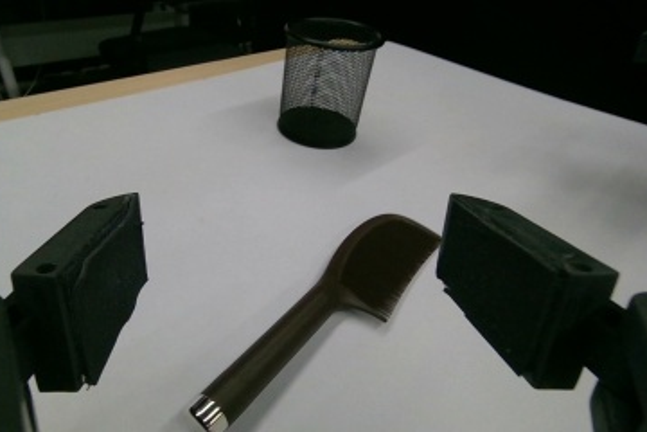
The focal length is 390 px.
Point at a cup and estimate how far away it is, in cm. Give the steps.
Location: (327, 74)
Endpoints: (285, 79), (365, 86)
Size in the image = √((365 − 285)² + (86 − 79)²) = 80 px
Physical size ≈ 7.4 cm
Depth = focal length × physical size ÷ size in the image = 390 × 7.4 ÷ 80 = 36.1 cm
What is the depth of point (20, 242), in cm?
25.4
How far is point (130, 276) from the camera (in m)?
0.092
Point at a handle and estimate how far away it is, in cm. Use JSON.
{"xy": [234, 389], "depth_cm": 17.2}
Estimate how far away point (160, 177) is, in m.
0.323
